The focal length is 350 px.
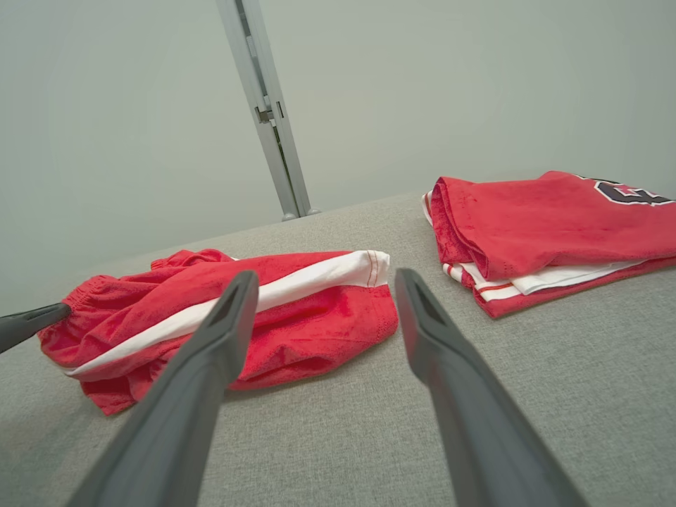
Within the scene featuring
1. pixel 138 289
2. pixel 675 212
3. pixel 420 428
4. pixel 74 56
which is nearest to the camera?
pixel 420 428

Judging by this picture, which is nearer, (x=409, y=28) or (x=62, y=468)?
(x=62, y=468)

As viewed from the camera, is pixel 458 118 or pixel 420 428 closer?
pixel 420 428

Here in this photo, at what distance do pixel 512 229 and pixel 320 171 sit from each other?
581 mm

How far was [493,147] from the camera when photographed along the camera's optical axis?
0.833 metres

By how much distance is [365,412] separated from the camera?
0.227 m

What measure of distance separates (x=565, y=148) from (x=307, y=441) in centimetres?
91.5

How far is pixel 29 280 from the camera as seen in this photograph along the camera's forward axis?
91.4cm

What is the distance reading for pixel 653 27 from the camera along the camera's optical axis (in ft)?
2.364

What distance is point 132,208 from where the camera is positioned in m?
0.841

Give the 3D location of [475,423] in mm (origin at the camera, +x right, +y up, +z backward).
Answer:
(26, -32, -67)

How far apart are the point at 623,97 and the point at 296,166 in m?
0.755

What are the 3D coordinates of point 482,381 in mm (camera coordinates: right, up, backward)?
(30, -27, -73)

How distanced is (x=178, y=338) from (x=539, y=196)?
33.9 cm

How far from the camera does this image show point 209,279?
255 mm

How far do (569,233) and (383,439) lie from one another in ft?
0.753

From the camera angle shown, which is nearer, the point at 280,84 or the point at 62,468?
the point at 62,468

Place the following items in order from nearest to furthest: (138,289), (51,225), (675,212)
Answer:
(138,289) < (675,212) < (51,225)

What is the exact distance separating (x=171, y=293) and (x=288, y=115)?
619 millimetres

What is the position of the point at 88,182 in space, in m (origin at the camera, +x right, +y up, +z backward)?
(-0.613, 0.176, -0.799)

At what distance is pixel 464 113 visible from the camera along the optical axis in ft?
2.594

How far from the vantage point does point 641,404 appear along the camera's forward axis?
204mm

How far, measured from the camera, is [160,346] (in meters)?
0.236
